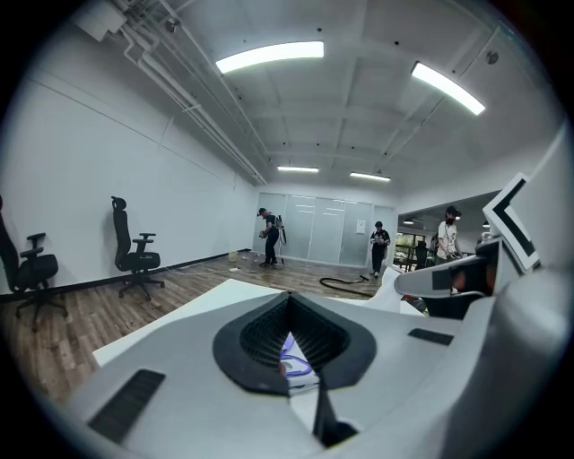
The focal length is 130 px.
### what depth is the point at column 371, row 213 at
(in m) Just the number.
4.222

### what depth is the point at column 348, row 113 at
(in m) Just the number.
2.199

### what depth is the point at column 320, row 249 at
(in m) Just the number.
4.447

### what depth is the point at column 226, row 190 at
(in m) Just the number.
3.359

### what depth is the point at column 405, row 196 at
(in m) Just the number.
3.641

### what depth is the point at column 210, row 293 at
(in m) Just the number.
0.447

